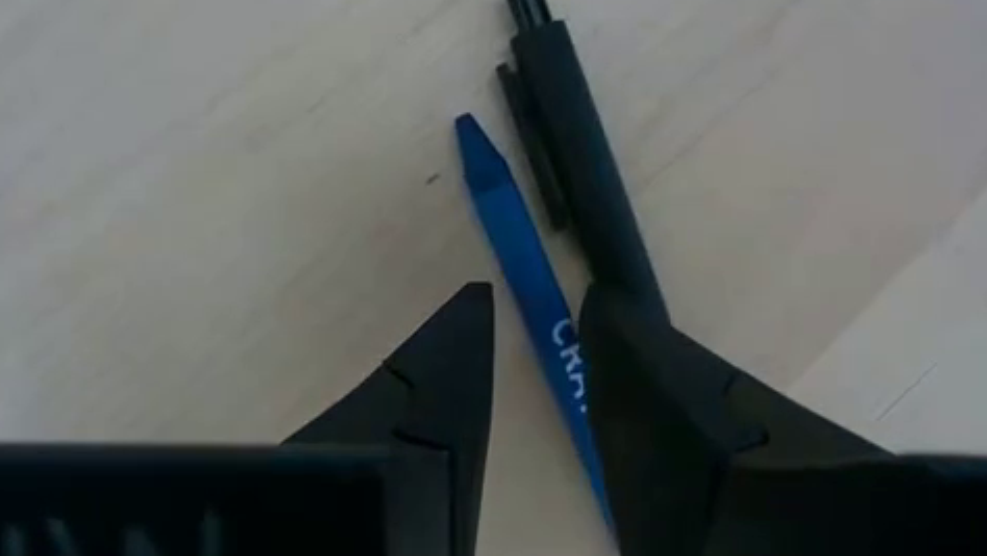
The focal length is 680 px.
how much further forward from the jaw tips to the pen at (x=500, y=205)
0.3 in
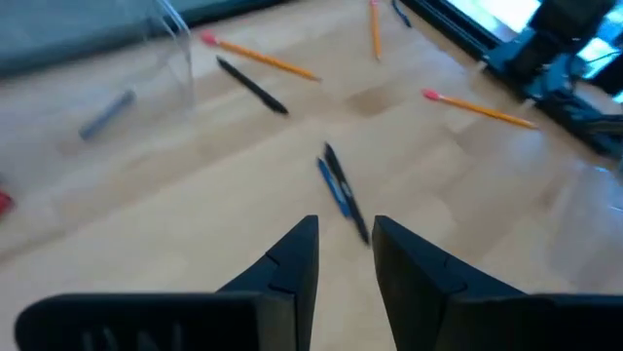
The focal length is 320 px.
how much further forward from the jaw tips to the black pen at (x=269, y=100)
14.1 in
